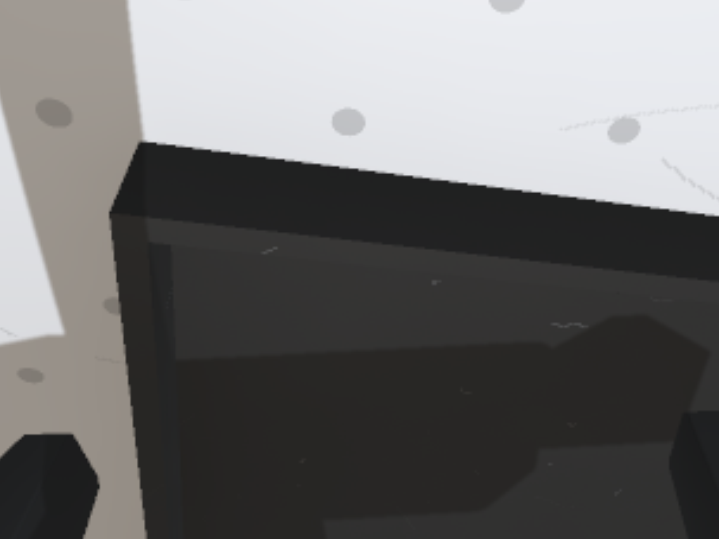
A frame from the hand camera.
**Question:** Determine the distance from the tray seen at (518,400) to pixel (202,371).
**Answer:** Approximately 6.1 centimeters.

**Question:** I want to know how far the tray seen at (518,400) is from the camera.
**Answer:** It's 14.7 centimeters away.

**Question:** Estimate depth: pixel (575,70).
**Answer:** It's roughly 9.6 centimeters from the lens.

